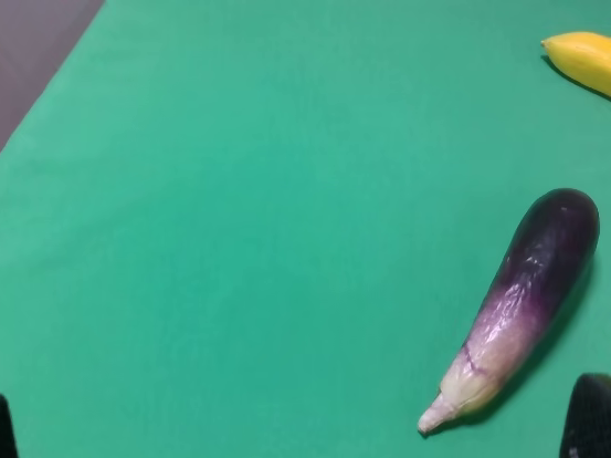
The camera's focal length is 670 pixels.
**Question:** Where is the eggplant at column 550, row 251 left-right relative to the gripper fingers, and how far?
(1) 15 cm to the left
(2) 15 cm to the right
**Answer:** (2)

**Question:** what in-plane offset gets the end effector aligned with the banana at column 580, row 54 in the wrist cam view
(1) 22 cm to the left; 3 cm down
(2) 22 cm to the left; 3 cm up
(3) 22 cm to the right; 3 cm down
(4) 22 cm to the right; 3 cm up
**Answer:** (4)

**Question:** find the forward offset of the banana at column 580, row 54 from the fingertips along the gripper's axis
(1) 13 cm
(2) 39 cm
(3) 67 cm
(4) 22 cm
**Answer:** (2)

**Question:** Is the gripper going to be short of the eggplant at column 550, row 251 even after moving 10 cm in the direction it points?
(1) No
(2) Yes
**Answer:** (2)

